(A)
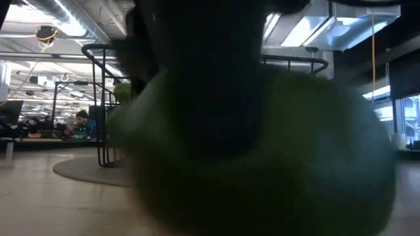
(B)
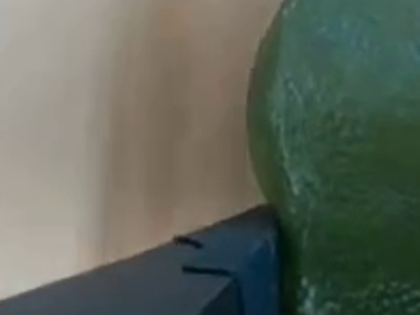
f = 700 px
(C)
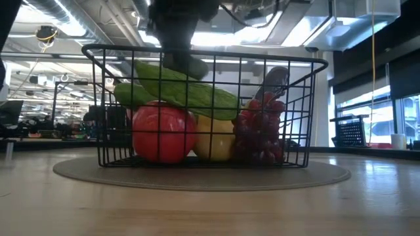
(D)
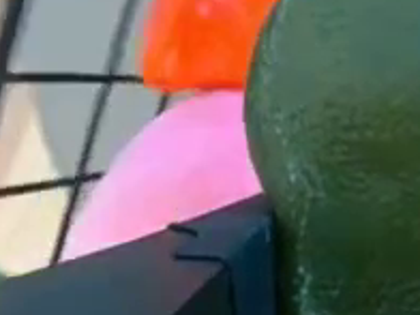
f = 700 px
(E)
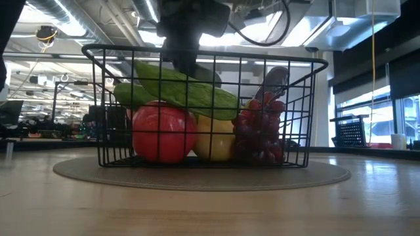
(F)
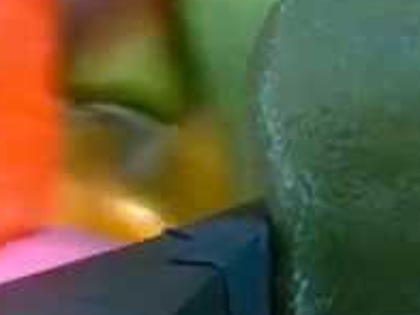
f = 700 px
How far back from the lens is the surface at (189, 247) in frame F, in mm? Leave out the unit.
80
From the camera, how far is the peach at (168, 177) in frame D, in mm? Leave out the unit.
164
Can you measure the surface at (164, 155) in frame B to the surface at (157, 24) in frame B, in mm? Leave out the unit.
23
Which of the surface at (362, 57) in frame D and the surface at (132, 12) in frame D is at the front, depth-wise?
surface at (362, 57) in frame D
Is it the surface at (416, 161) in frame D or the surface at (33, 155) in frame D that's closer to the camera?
surface at (416, 161) in frame D
